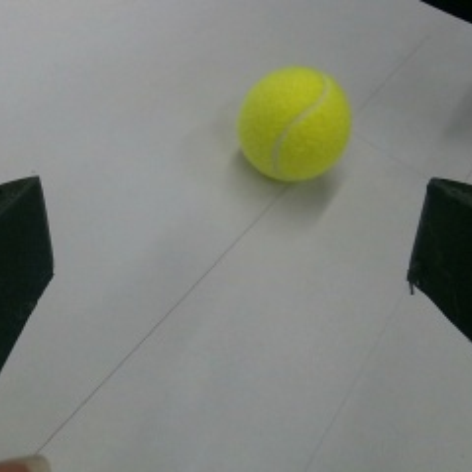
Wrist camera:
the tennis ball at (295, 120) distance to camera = 23 cm.
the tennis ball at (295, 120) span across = 6 cm.
